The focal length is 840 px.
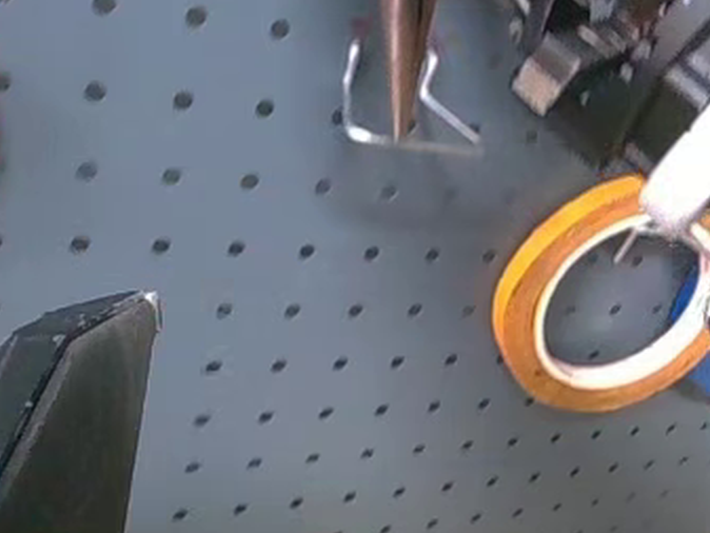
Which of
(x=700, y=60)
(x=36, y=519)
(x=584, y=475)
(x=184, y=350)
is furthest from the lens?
(x=584, y=475)

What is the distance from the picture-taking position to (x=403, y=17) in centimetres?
20.4

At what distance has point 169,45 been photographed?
0.223 meters

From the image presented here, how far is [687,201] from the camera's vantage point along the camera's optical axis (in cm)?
13.7

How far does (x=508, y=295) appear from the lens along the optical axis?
1.015 feet

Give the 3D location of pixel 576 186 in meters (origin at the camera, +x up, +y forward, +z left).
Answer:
(0.029, 0.298, -0.080)

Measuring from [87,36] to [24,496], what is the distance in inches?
6.78

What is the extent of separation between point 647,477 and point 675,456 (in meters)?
0.017

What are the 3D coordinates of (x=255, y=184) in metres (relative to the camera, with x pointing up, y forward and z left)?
(0.025, 0.256, 0.031)

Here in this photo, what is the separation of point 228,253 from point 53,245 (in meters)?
0.053

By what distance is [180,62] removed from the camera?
22.7 centimetres

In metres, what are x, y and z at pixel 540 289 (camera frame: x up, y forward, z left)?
(-0.009, 0.310, -0.069)

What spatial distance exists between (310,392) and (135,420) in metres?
0.213

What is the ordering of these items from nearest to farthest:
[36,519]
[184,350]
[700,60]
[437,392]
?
[36,519]
[700,60]
[184,350]
[437,392]

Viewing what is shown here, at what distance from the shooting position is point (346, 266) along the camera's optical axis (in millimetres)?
284

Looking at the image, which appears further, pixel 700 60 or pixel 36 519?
pixel 700 60

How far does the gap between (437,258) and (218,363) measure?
0.085 m

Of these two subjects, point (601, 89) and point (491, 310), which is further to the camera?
point (491, 310)

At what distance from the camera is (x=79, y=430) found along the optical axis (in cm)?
8.0

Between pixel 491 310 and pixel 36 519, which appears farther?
pixel 491 310

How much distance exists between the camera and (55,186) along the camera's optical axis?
9.23 inches

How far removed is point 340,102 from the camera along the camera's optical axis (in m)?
0.249
